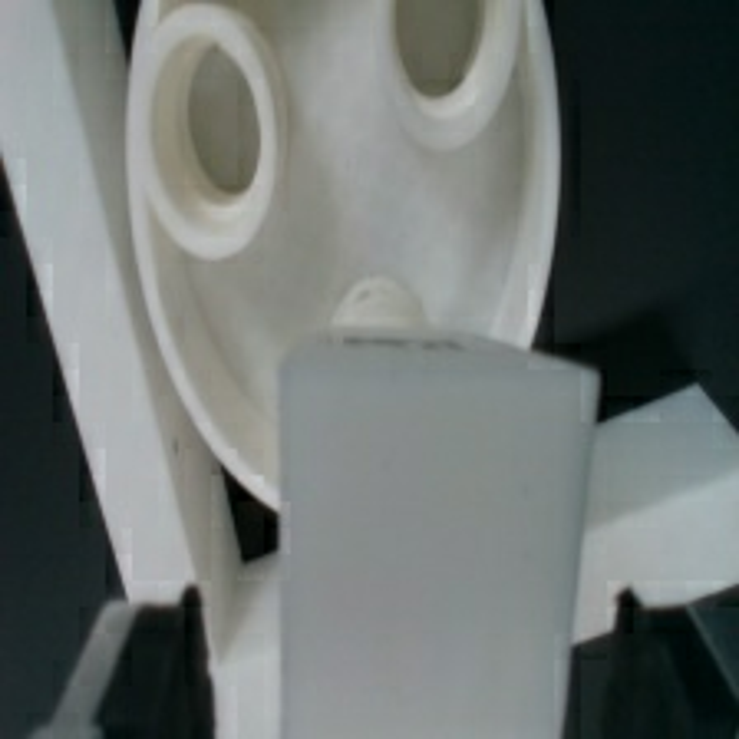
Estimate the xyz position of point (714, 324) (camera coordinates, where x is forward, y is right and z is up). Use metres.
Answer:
(0.161, 0.105, 0.007)

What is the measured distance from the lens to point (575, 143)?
0.150 metres

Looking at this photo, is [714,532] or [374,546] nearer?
[374,546]

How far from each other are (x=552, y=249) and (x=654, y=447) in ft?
0.150

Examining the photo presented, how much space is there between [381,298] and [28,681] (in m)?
0.154

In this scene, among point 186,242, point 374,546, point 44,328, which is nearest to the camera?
point 374,546

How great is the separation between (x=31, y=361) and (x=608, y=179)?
0.178 m

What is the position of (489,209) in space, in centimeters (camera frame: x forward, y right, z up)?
(14.6, 3.2, 2.4)

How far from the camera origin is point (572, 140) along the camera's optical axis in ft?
0.491

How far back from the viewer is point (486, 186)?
0.146m

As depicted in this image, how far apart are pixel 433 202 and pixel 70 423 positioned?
0.400ft

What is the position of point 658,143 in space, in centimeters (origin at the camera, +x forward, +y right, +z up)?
(15.0, 8.1, 3.6)

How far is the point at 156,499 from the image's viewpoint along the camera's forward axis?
140 millimetres

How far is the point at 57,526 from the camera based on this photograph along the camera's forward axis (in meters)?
0.176

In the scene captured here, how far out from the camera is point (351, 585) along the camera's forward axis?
78mm

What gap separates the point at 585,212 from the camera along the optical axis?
0.506 ft

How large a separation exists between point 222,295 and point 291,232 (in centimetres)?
2.3

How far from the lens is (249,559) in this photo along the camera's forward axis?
0.177 meters

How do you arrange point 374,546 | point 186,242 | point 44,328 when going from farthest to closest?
point 44,328, point 186,242, point 374,546

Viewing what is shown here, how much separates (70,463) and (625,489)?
0.171 metres

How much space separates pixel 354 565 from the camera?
3.06 inches

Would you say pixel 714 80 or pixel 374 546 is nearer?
pixel 374 546
